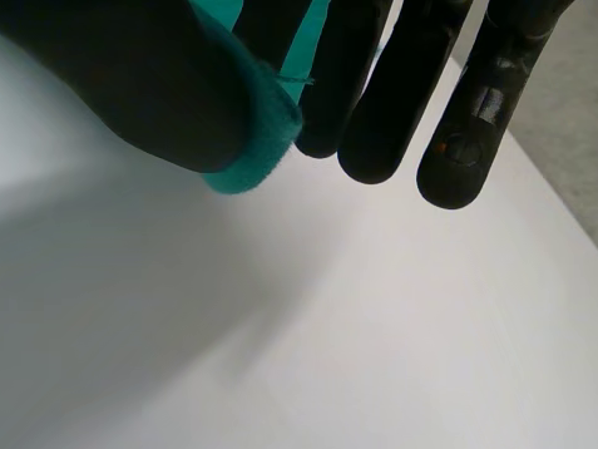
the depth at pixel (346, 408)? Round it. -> 22 centimeters
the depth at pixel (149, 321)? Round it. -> 18 centimeters
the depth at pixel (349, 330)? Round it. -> 24 centimeters
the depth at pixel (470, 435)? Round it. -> 27 centimeters
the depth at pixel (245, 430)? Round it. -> 18 centimeters
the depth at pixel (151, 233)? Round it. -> 19 centimeters
